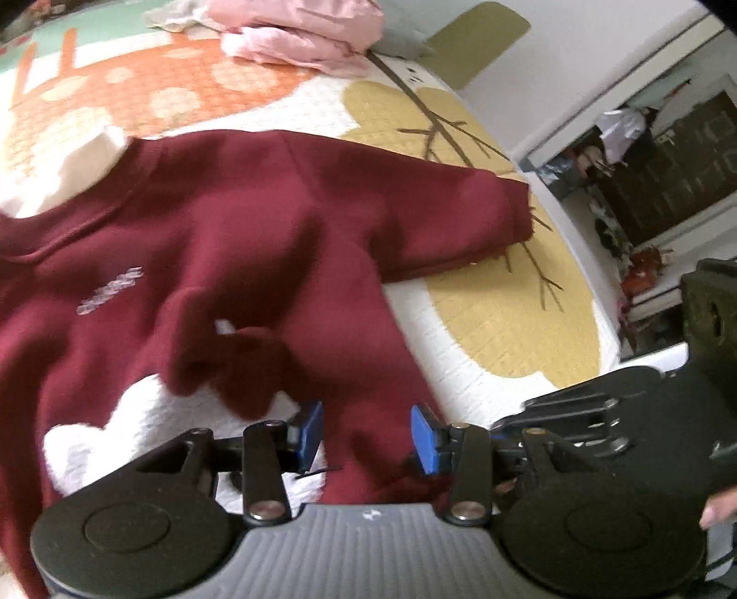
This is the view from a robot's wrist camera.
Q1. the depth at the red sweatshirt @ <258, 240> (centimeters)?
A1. 17.8 cm

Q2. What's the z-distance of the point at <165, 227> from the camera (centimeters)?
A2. 17.2 cm

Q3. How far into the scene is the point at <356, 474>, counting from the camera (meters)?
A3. 0.182 m

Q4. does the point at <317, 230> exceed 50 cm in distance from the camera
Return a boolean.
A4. False

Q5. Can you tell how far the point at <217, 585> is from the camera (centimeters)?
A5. 3.6 cm

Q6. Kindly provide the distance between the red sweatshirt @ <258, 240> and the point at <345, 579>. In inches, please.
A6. 6.7 in

